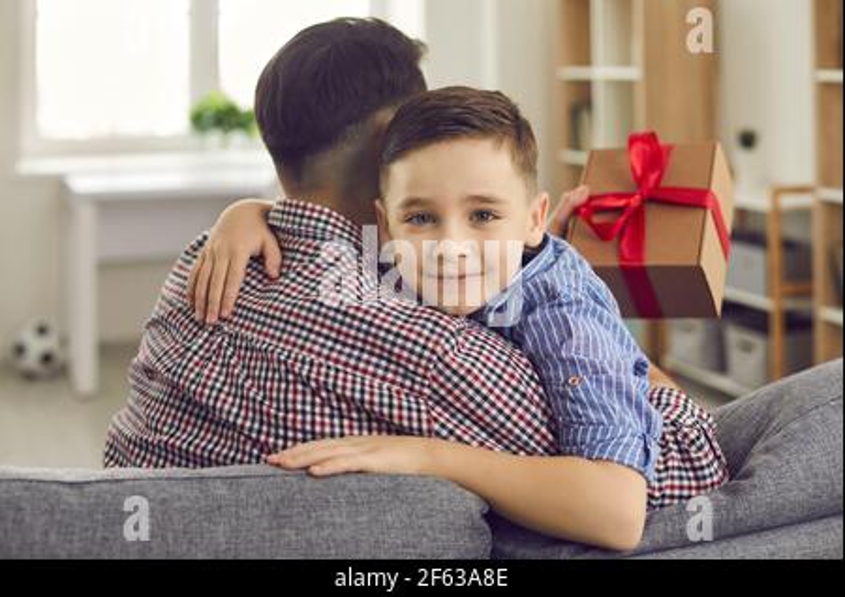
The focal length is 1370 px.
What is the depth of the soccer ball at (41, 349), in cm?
453.5
